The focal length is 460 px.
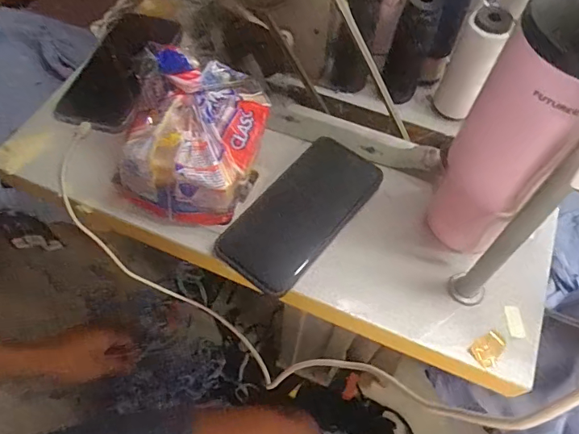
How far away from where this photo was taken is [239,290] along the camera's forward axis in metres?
1.024

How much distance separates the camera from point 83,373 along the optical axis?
607mm

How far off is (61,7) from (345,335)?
1.000 meters

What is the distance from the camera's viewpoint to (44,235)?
33.14 inches

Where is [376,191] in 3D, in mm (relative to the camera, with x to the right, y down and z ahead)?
(86, -25, 448)

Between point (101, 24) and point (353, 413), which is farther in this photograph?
point (353, 413)

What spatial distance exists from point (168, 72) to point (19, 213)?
559 millimetres

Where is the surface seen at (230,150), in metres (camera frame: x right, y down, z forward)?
(-0.050, -0.056, 0.383)

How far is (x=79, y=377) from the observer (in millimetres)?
608

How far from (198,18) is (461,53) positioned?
0.298 metres

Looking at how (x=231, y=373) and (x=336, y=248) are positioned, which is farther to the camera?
(x=231, y=373)

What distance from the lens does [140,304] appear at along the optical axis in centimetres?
110.8

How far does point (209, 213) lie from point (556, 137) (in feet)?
0.894

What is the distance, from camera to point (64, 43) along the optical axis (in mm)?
794

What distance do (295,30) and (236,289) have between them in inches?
26.10

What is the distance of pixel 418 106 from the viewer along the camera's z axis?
0.512 m

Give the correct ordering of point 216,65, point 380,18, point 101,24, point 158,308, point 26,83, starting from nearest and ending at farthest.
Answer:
point 216,65, point 380,18, point 101,24, point 26,83, point 158,308

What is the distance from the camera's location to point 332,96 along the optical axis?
51.8 centimetres

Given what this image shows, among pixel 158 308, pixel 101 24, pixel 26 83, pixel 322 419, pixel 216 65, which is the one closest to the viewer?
pixel 216 65

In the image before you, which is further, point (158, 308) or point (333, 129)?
point (158, 308)

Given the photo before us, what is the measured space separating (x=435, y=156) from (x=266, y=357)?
0.706 meters

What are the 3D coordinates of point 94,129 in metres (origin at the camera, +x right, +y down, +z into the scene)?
(-0.201, -0.090, 0.471)

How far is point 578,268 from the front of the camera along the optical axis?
63.7cm
